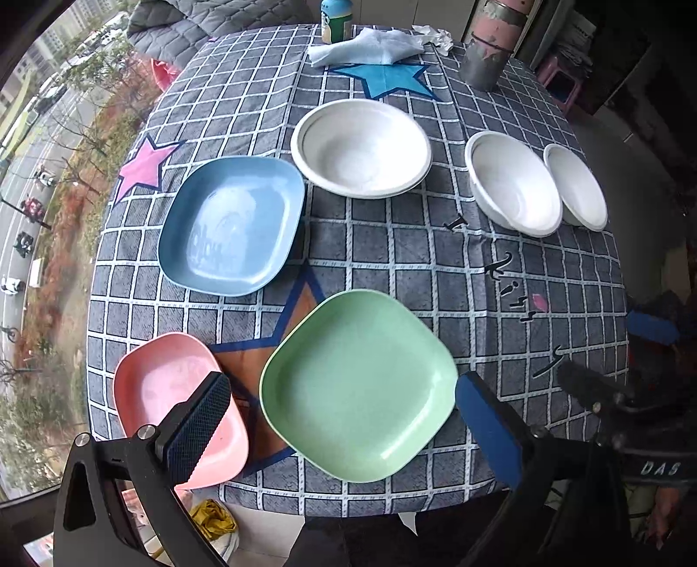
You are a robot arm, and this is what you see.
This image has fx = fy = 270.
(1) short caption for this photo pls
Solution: Gripper over colored plates and white bowls
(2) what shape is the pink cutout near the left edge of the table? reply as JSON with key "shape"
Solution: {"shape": "star"}
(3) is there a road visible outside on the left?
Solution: yes, there is
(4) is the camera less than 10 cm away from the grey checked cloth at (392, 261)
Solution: no
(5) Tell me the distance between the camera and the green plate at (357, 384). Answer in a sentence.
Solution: In camera coordinates, the green plate at (357, 384) has a depth of 23.8 cm.
